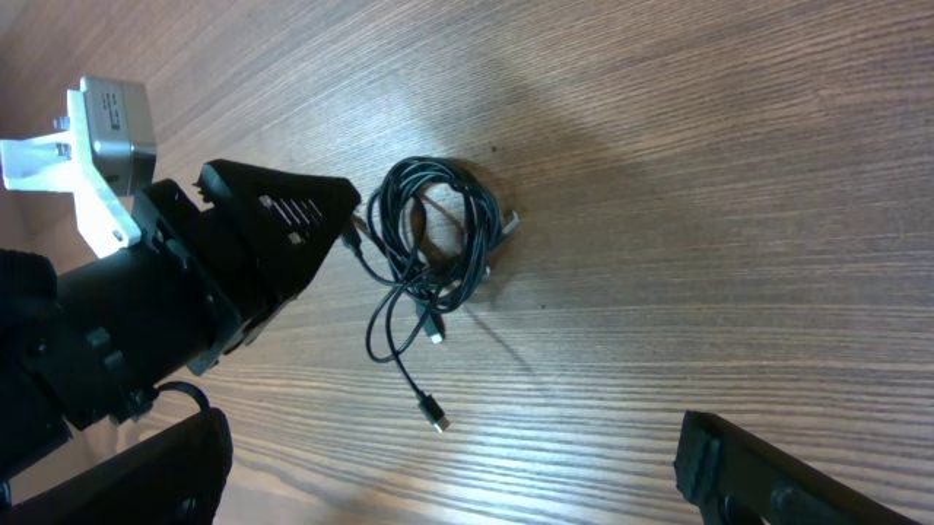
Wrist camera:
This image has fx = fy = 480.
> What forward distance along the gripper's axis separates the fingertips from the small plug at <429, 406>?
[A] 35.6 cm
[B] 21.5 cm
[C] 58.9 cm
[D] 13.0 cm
B
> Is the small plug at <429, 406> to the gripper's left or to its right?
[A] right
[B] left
B
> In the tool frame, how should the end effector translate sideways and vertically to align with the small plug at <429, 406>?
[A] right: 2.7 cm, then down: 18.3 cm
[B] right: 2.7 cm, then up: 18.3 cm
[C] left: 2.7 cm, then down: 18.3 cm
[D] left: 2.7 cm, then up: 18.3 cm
C
